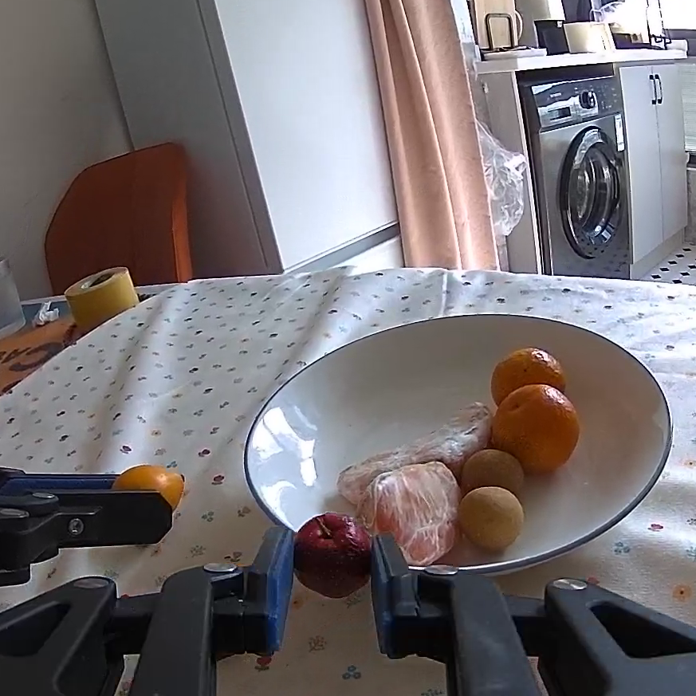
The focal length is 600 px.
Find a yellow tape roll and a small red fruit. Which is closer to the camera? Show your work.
Yellow tape roll: pixel (102, 294), depth ~ 61.9 cm
Small red fruit: pixel (333, 551), depth ~ 13.2 cm
Depths: 13.2 < 61.9
Closer: small red fruit
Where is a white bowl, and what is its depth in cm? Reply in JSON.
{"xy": [320, 415], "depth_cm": 33.8}
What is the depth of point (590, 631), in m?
0.07
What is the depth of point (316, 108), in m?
1.09
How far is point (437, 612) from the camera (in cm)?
9.3
